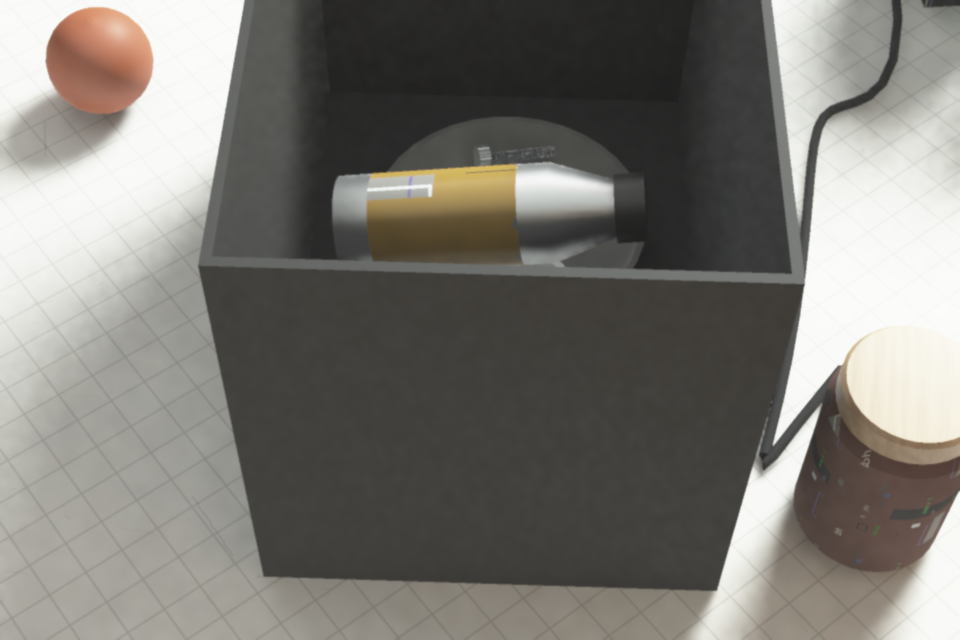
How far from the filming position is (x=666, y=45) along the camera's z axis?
83.7 centimetres

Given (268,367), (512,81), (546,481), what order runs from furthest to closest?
(512,81), (546,481), (268,367)

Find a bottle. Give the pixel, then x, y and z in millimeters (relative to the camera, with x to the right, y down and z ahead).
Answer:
[485, 214], at (2, -45, 669)

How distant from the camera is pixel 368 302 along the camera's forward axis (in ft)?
1.754

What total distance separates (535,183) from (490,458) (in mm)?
126

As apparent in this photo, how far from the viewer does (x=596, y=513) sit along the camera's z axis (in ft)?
2.115

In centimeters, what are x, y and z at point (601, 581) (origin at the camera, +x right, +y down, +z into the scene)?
(5.3, 11.4, 69.2)

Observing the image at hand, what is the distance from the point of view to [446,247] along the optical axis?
0.676 metres

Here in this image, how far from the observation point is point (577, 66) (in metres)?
0.851

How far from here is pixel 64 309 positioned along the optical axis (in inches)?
30.88

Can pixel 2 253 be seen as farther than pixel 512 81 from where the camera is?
No

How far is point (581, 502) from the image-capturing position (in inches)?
25.11

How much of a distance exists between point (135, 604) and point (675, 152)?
1.209 ft

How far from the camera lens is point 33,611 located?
0.687m

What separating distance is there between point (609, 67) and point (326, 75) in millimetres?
152

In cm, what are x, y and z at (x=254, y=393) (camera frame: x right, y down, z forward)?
(-8.3, 2.7, 58.1)

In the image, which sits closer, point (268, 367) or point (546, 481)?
point (268, 367)

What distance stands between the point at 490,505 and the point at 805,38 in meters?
0.399

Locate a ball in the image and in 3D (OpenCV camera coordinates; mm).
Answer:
(99, 60), at (-198, -135, 821)
